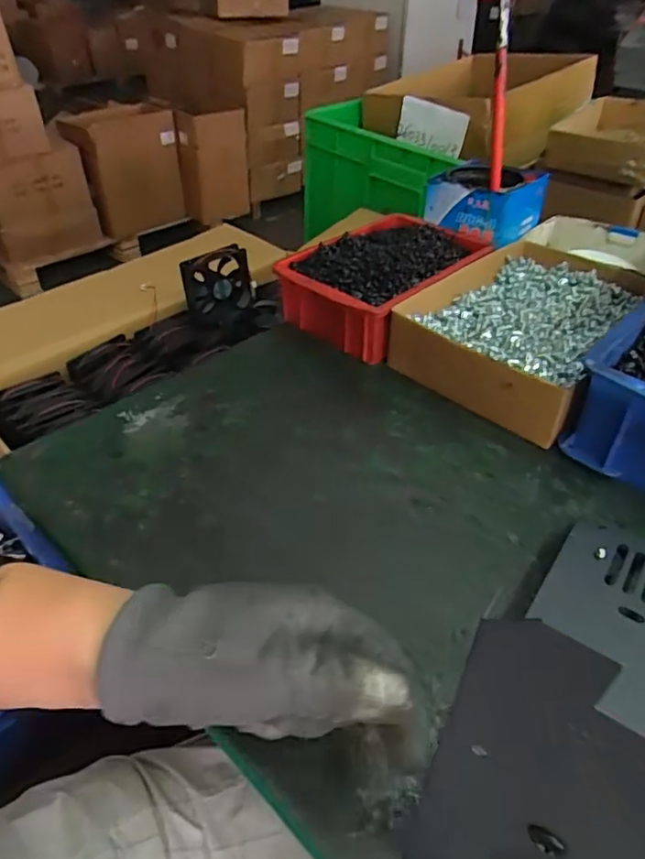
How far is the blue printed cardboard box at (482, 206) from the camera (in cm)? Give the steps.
Edges: (424, 204), (544, 203)
Physical size ~ 12.9 cm
Size in pixels = sqrt((544 - 424)**2 + (204 - 203)**2) = 120 px
Focal length ~ 590 px
Depth = focal length * physical size / size in pixels = 590 * 12.9 / 120 = 63.4 cm
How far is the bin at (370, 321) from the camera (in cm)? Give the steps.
Edges: (284, 320), (491, 246)
Physical size ~ 21.7 cm
Size in pixels = sqrt((491 - 284)**2 + (320 - 246)**2) = 220 px
Depth = focal length * physical size / size in pixels = 590 * 21.7 / 220 = 58.2 cm
